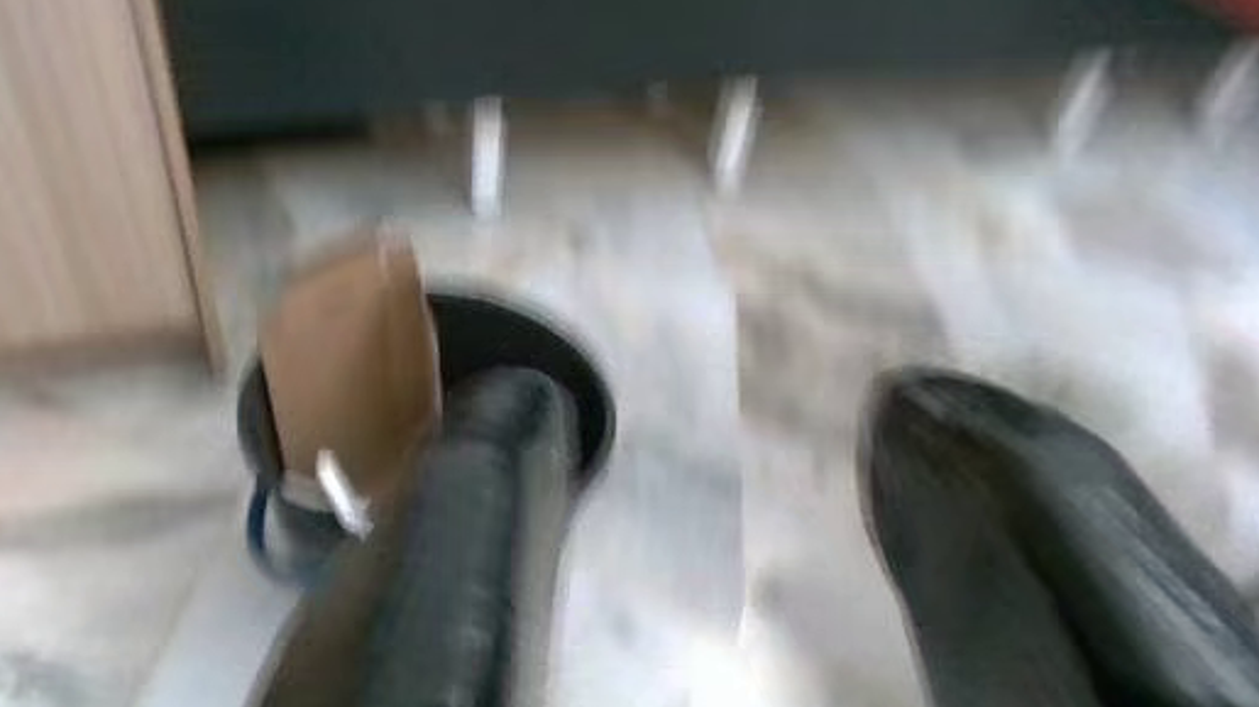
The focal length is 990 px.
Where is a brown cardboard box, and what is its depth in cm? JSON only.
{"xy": [348, 346], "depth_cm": 85.3}
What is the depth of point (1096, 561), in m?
0.065
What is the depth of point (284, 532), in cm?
77.6
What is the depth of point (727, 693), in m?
0.965
